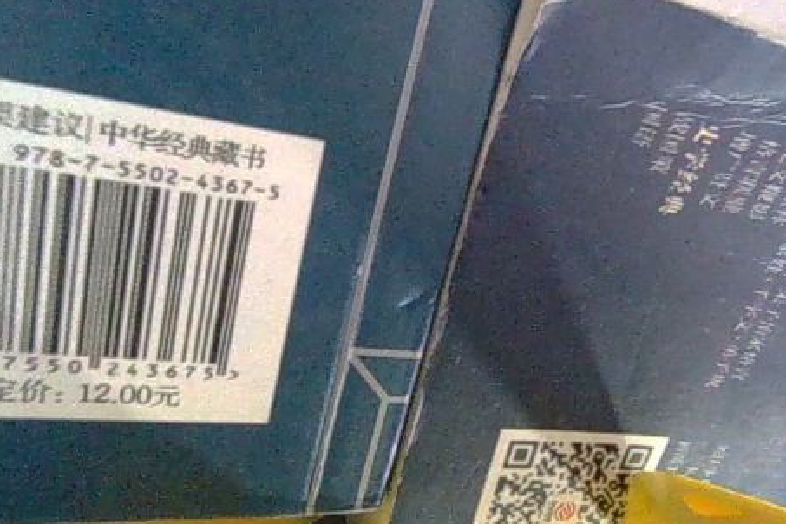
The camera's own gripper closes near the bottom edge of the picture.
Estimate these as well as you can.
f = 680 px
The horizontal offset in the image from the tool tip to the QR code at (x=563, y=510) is 0.011 m to the right.
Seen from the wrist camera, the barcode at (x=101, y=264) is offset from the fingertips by 0.032 m to the left.
